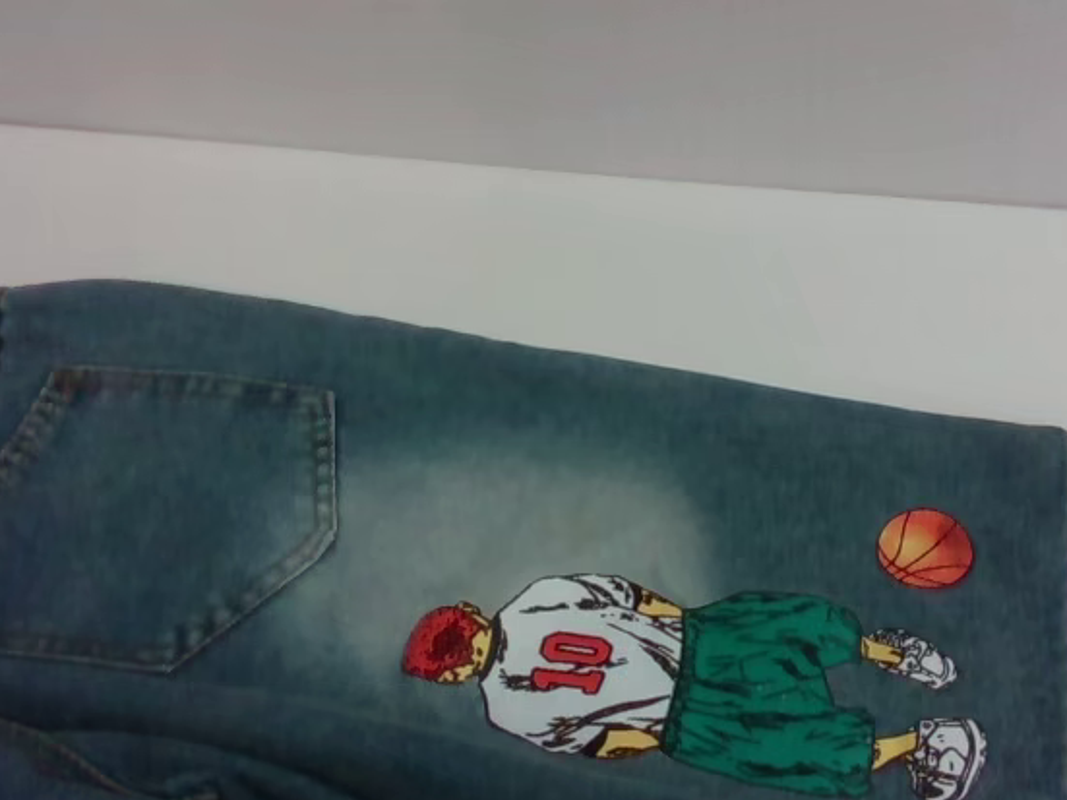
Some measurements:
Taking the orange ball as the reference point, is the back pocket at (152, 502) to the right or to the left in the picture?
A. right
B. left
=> B.
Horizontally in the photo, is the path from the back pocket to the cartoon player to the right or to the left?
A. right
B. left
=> A.
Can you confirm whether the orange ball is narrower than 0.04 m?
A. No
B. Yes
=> B.
